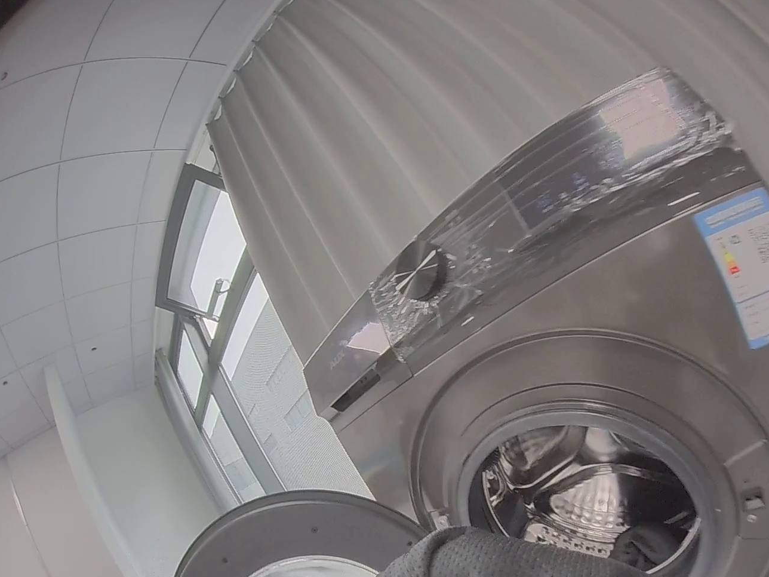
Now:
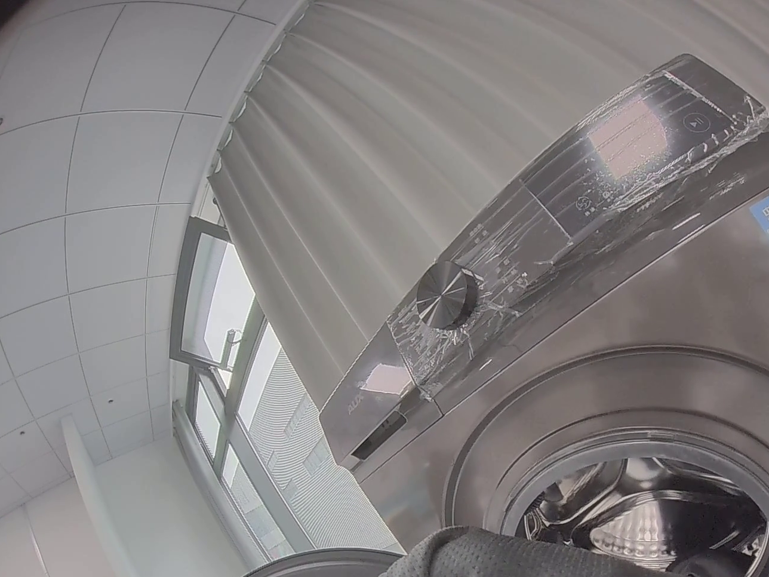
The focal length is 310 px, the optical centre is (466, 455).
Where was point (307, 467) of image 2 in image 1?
[289, 420]
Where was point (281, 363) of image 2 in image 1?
[267, 314]
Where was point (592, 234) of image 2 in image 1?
[548, 229]
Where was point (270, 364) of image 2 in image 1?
[256, 315]
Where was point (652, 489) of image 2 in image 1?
[610, 462]
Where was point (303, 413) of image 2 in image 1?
[287, 366]
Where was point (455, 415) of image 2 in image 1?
[423, 376]
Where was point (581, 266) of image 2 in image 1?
[537, 256]
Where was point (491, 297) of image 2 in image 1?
[458, 276]
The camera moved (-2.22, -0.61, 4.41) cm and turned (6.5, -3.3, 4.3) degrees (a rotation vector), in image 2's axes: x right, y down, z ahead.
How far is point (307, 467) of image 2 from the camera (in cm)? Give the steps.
In image 1: (289, 420)
Lens distortion: too large to triangulate
Depth by eye ≈ 199.7 cm
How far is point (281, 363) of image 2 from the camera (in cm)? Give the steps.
In image 1: (267, 314)
Lens distortion: too large to triangulate
Depth by eye ≈ 173.9 cm
